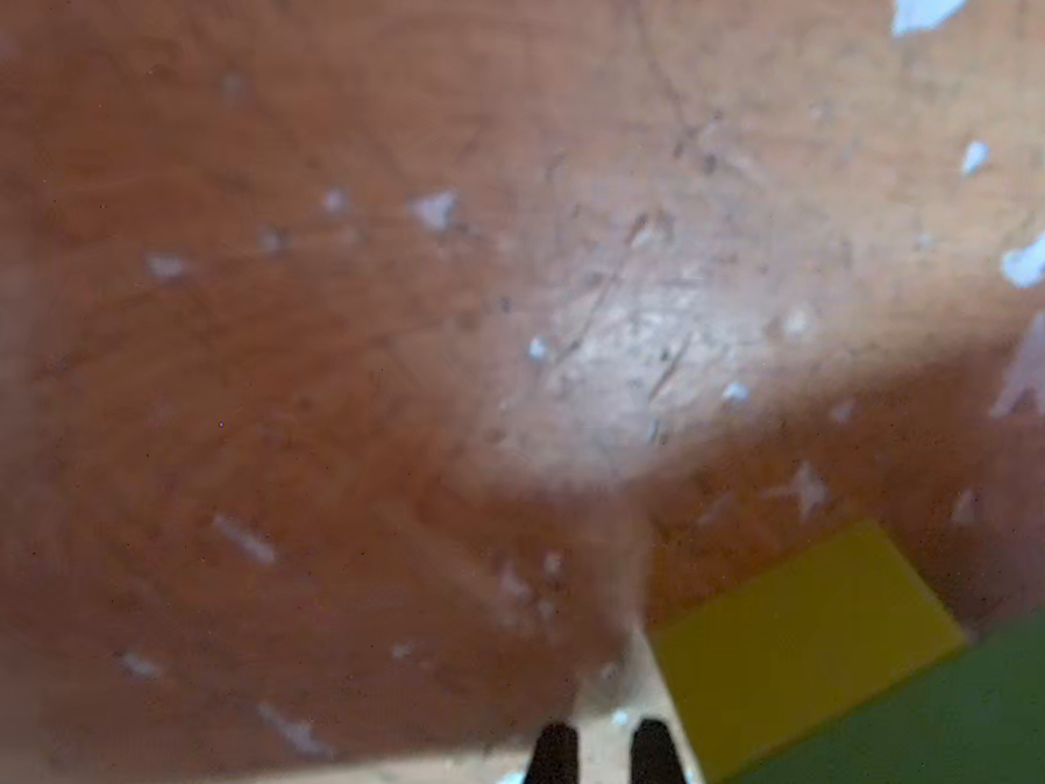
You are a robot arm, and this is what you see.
What is the longest dimension of the yellow brick?
=> About 1.3 inches.
How far is the yellow brick from where the picture was taken?
=> About 3.6 inches.
